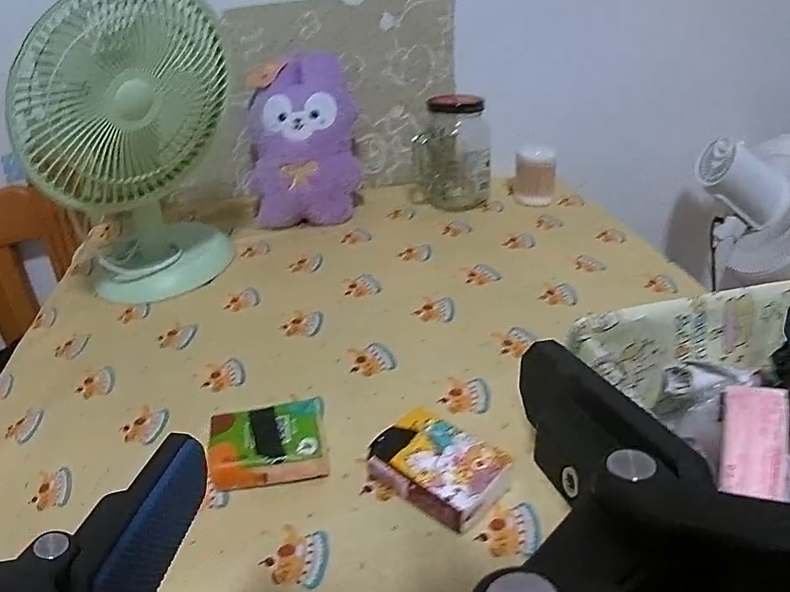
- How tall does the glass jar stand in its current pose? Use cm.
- 14.0 centimeters.
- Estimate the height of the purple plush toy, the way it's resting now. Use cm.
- 18.8 centimeters.
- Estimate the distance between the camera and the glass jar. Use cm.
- 63.0 centimeters.
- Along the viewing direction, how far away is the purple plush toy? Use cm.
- 59.9 centimeters.
